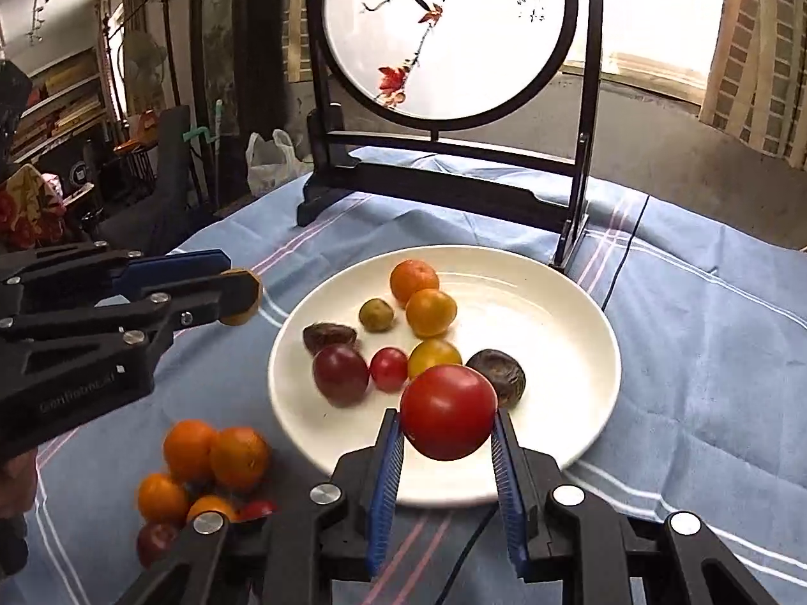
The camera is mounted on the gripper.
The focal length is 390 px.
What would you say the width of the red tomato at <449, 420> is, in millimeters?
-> 29 mm
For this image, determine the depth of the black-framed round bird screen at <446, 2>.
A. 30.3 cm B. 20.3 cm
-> A
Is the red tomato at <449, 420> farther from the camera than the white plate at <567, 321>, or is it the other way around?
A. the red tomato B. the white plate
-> B
